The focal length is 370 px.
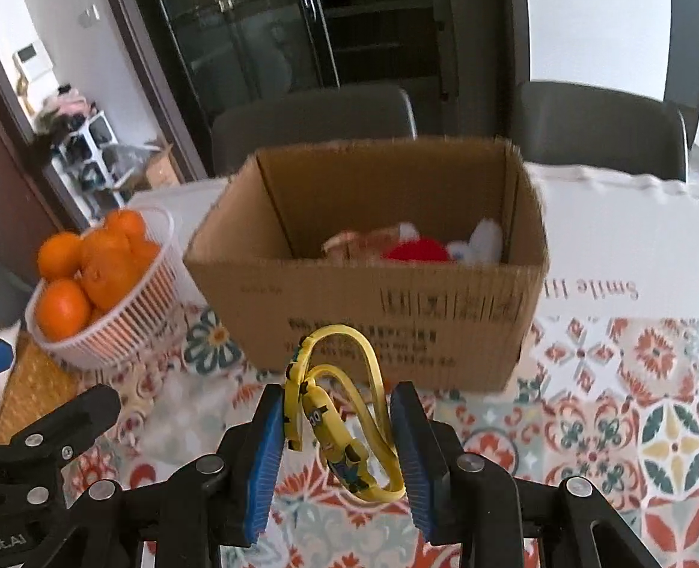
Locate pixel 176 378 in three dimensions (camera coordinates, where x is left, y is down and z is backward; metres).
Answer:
(0.183, 0.099, -0.352)

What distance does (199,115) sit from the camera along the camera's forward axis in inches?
59.37

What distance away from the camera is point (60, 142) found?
49.07 inches

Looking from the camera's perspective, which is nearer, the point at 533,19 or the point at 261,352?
the point at 261,352

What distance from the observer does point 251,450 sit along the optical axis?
3.18 inches

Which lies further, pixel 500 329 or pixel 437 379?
pixel 437 379

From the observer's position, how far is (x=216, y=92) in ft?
4.666

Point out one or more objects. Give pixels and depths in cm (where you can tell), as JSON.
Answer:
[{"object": "open cardboard box", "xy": [374, 317], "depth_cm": 23.2}, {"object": "table", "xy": [663, 257]}, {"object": "yellow rubbery wristband", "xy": [332, 413]}]

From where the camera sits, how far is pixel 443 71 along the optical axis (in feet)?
4.411

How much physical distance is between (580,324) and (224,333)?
1.209 feet

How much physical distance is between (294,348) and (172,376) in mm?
166

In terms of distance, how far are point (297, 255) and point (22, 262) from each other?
6.102 feet

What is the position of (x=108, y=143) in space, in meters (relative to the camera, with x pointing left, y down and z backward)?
(1.161, -0.696, -1.431)

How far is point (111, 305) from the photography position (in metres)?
0.333

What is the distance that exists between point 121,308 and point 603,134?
73.9 cm

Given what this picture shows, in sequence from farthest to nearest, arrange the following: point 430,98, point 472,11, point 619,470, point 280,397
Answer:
point 430,98 → point 472,11 → point 619,470 → point 280,397

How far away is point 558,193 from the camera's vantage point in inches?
17.81

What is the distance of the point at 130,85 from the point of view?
1.294 metres
